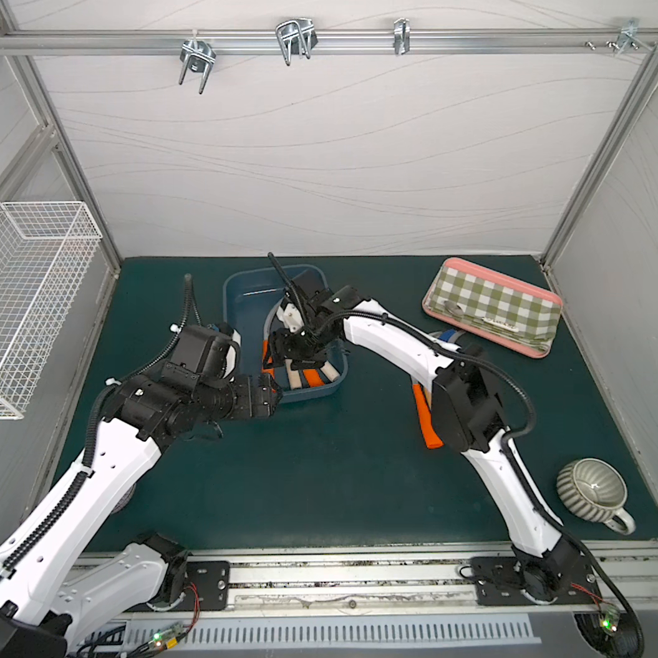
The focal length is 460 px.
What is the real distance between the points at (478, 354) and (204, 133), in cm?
73.4
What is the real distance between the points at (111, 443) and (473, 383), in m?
0.475
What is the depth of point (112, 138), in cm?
99.4
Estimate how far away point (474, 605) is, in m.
0.749
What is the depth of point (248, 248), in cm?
124.3
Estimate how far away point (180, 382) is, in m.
0.562
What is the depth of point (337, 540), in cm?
80.0
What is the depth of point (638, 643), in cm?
69.6
